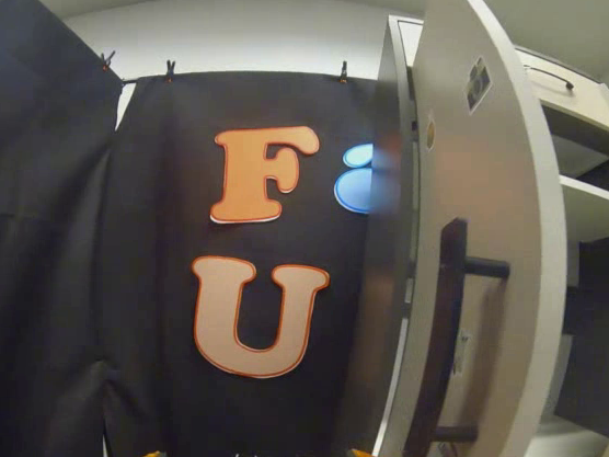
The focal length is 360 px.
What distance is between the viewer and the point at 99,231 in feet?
2.55

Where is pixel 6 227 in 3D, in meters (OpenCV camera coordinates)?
(-0.555, -0.034, 0.487)

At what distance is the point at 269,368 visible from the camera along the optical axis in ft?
2.48

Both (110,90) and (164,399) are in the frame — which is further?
(110,90)

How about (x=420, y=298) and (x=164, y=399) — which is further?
(x=164, y=399)

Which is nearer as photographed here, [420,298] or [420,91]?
[420,298]

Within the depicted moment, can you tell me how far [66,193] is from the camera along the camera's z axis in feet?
2.20

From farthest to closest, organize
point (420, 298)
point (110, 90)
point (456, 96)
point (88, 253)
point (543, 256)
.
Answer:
point (110, 90), point (88, 253), point (420, 298), point (456, 96), point (543, 256)

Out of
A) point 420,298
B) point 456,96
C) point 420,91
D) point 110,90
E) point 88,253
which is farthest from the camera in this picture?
point 110,90

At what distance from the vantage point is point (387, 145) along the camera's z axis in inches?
21.32

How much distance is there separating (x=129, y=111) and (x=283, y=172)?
0.54 m

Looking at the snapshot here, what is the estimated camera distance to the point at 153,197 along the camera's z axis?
0.87 meters

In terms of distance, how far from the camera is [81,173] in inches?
28.72

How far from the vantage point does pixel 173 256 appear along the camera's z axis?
2.758ft

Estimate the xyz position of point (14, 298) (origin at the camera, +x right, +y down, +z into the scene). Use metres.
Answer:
(-0.552, 0.126, 0.490)

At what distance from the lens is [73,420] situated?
559mm

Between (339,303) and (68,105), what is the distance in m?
0.86

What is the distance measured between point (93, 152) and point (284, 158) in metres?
0.50

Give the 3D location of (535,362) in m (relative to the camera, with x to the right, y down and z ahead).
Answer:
(0.106, 0.060, 0.121)

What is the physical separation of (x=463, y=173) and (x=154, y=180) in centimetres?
82.7

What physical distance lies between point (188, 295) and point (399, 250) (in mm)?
609

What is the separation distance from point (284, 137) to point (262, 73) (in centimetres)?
28.1

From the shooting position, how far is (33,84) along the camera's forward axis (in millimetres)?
540
